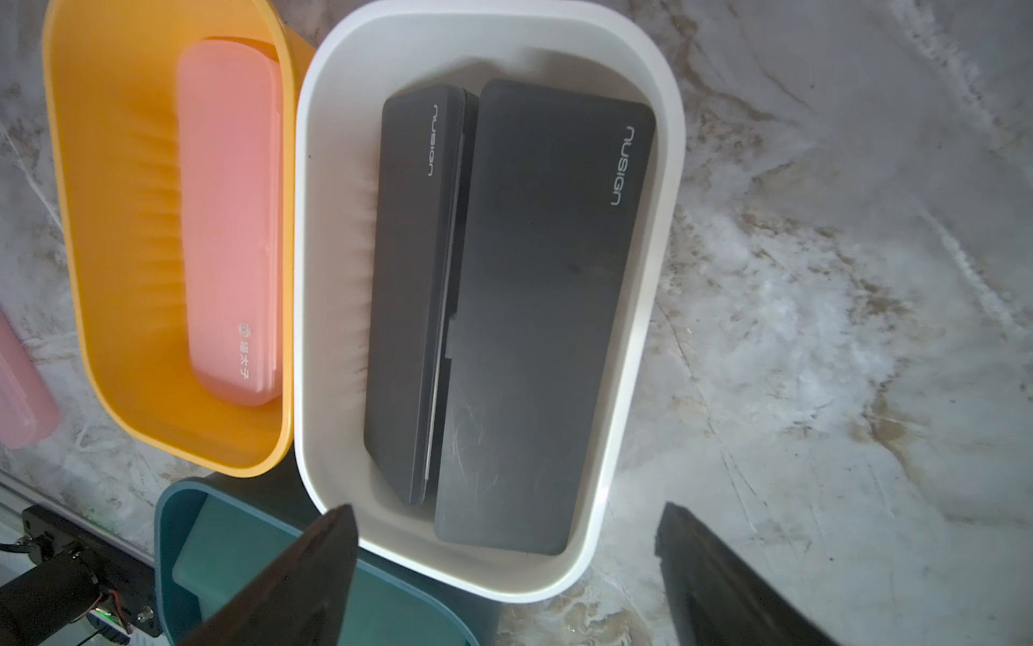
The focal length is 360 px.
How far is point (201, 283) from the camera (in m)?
0.248
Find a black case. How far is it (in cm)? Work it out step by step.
Pixel: (428, 126)
Edge pixels: (405, 502), (431, 87)
Span in pixels = sqrt((431 - 405)**2 + (502 - 87)**2) = 416 px
Physical span ~ 18.9 cm
Depth = focal length * physical span / span in pixels = 360 * 18.9 / 416 = 16.4 cm
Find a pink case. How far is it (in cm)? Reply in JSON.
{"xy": [227, 84], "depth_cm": 21.5}
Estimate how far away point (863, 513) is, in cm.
19.2
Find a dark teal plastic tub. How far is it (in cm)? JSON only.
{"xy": [403, 609], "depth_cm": 21.3}
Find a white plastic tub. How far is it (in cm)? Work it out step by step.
Pixel: (400, 46)
Edge pixels: (295, 297), (652, 303)
Span in pixels = sqrt((652 - 295)**2 + (303 - 297)**2) = 357 px
Physical span ~ 16.4 cm
Depth = focal length * physical span / span in pixels = 360 * 16.4 / 357 = 16.5 cm
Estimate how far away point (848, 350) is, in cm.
18.0
